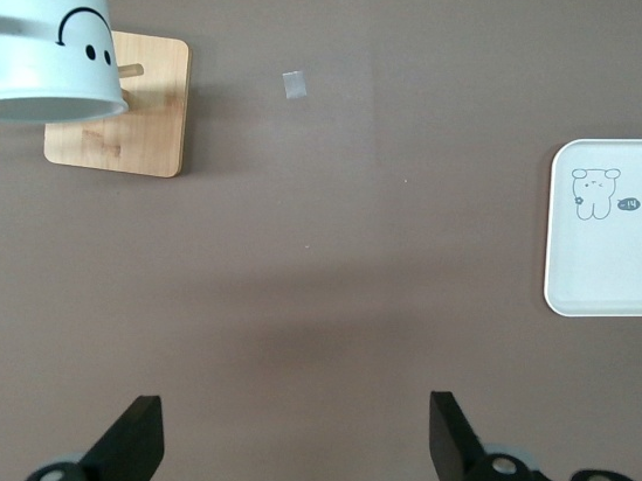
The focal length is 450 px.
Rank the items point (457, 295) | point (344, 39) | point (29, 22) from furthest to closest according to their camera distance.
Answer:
point (457, 295)
point (344, 39)
point (29, 22)

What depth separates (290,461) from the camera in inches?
23.77

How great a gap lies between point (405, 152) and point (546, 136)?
172 mm

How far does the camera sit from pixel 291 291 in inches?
22.39

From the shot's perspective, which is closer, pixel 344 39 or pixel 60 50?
pixel 60 50

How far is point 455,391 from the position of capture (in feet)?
1.922

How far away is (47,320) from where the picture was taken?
22.77 inches

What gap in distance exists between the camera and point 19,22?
25.3 centimetres

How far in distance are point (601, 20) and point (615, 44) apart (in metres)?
0.033

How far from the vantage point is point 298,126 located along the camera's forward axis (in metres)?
0.538

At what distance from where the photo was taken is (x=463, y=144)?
1.769 feet

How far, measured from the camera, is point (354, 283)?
1.858ft

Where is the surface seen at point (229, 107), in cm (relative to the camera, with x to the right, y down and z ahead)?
(-10.8, -15.8, 53.6)

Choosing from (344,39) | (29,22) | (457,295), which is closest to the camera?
(29,22)

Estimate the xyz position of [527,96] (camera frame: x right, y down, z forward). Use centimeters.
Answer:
(24.7, -17.2, 53.0)

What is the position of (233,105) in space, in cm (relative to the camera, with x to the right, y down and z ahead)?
(-10.4, -16.1, 53.6)

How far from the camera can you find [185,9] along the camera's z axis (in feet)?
1.705

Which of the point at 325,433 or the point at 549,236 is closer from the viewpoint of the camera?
the point at 549,236

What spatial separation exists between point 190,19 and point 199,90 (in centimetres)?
8.1

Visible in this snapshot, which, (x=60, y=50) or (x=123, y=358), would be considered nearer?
(x=60, y=50)

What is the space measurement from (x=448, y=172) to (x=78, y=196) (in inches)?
17.78

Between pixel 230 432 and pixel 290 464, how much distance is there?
9.0cm

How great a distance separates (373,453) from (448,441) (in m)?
0.529
